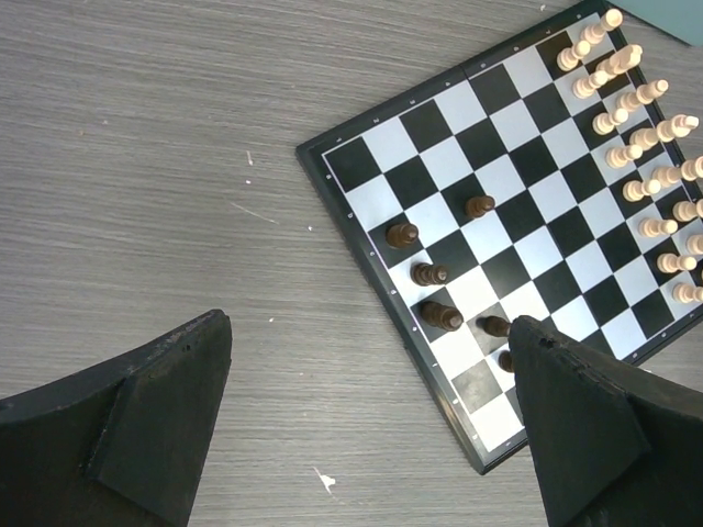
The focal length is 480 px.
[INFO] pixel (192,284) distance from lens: 34.3 centimetres
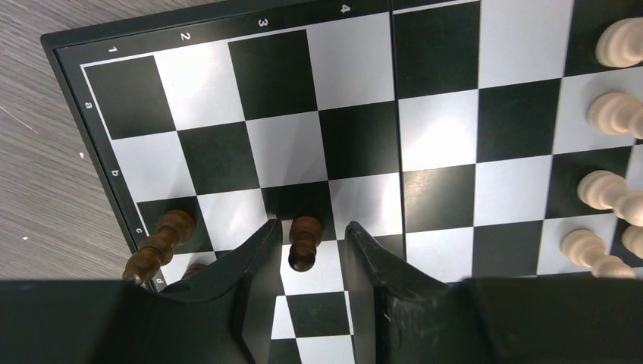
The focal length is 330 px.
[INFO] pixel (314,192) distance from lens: 15.1 centimetres
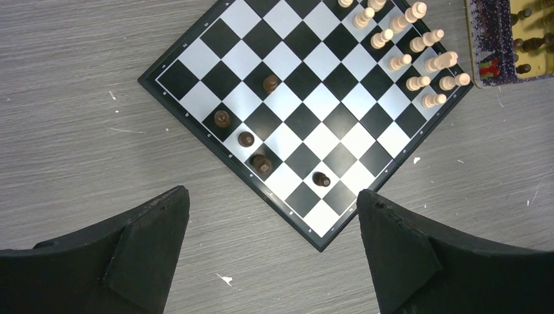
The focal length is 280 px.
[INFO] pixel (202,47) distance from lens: 29.8 centimetres
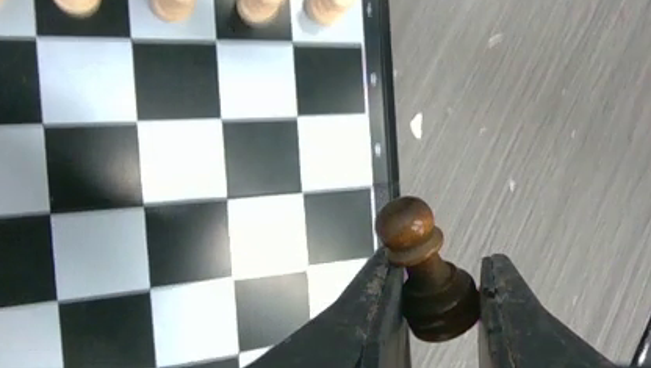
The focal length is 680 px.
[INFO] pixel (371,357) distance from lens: 8.4 centimetres
